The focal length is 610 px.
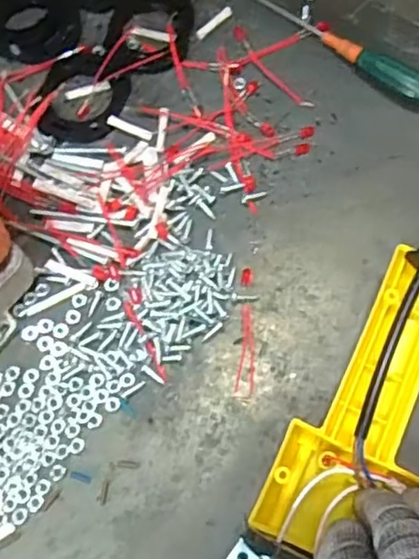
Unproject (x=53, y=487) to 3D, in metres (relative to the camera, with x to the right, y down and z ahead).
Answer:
(-0.072, 0.097, 0.292)

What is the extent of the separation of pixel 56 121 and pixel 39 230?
2.68 inches

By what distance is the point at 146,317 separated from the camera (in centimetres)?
31.3

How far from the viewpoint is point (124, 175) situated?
338mm

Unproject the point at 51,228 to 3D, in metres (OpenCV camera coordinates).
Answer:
(-0.084, -0.027, 0.333)

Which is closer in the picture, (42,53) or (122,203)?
(122,203)

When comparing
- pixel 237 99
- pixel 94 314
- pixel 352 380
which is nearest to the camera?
pixel 352 380

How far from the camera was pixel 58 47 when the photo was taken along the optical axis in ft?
1.235

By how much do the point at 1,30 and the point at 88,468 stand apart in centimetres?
26.2

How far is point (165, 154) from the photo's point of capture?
1.128ft

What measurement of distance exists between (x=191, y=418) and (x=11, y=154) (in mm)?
178

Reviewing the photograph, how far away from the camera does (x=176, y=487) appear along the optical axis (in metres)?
0.290

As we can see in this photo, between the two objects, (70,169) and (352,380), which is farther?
(70,169)

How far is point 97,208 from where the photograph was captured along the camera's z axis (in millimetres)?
332

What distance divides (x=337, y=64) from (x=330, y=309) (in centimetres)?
15.1

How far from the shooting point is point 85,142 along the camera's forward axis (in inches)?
13.71

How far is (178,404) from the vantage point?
30.2cm

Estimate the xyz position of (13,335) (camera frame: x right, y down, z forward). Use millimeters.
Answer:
(-96, 27, 309)

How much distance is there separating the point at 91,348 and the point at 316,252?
0.414 ft

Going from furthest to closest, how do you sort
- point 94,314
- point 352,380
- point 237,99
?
1. point 237,99
2. point 94,314
3. point 352,380

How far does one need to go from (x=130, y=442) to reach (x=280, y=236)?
13.0 cm

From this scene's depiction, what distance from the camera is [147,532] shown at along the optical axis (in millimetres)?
284
